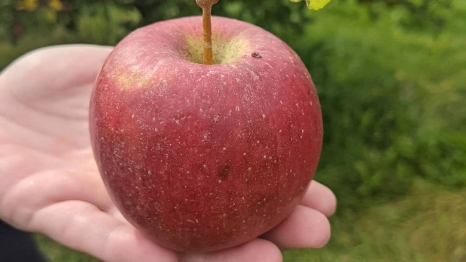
**the spot at 94,188 further than 65cm from cam**
No

**Work out whether the spot at 11,136 or the apple at 204,131 is the more distant one.**
The spot at 11,136

**distance the spot at 94,188 and the apple at 204,131**
About 8.0cm

**What's the distance to the spot at 312,146 from the camera position?**
About 26.3cm

**What depth does the camera see the spot at 88,188 at?**
About 30.0cm

**Distance, the spot at 11,136 to the spot at 312,146?**
About 13.9cm

